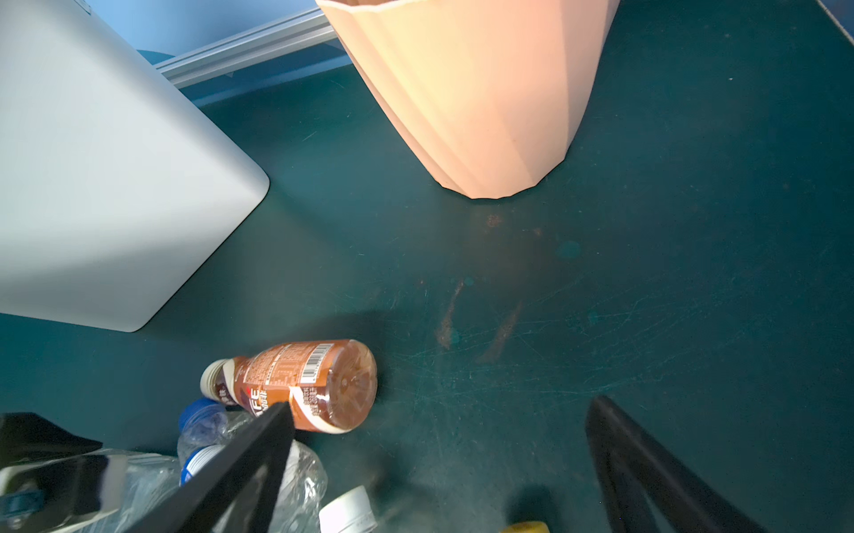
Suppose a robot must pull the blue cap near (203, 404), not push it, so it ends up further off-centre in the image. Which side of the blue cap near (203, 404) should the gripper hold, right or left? Left
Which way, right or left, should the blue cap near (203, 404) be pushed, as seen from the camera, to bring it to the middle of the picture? Right
